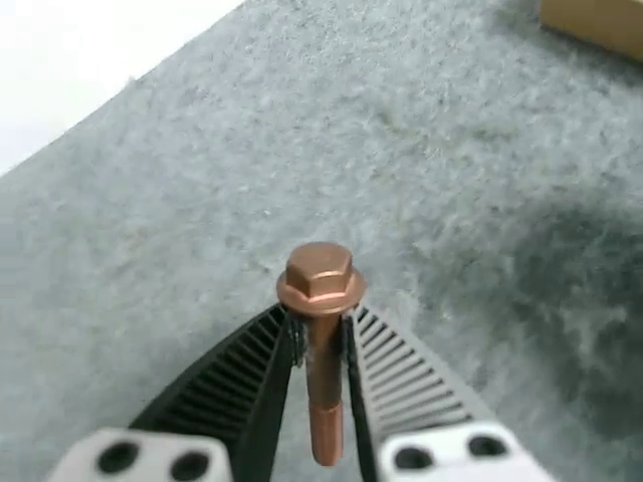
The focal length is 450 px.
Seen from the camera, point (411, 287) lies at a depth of 26 centimetres.
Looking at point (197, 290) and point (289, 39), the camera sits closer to point (197, 290).
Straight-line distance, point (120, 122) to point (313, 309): 39 centimetres.
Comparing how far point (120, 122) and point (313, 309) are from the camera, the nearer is point (313, 309).
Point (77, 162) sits 42 centimetres from the camera.
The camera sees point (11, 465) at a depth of 30 centimetres.
